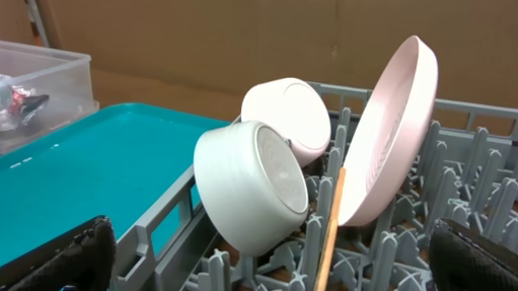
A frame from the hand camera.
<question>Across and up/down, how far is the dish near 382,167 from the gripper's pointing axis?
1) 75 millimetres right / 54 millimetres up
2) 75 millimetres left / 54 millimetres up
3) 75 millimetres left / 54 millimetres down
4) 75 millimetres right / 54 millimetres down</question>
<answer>4) 75 millimetres right / 54 millimetres down</answer>
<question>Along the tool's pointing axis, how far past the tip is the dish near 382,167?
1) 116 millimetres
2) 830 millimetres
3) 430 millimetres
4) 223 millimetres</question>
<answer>1) 116 millimetres</answer>
